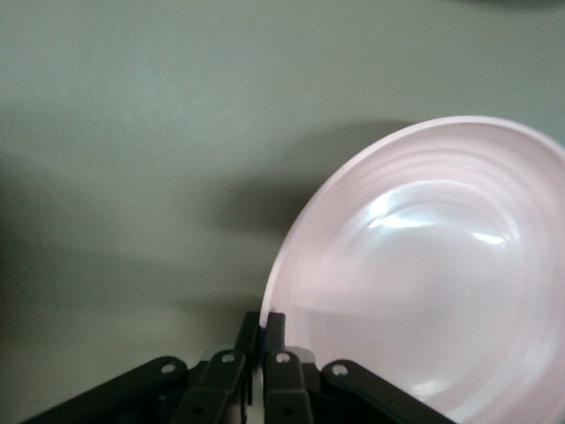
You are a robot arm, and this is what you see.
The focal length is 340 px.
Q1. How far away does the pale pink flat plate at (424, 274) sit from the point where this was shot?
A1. 18.7 cm

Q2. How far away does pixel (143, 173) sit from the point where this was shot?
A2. 18.6 cm

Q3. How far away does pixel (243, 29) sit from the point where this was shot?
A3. 17.4 cm

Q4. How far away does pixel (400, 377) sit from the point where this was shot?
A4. 19.4 cm

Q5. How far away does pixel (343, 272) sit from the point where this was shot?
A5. 18.0 cm

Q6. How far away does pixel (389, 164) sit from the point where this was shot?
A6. 16.3 cm

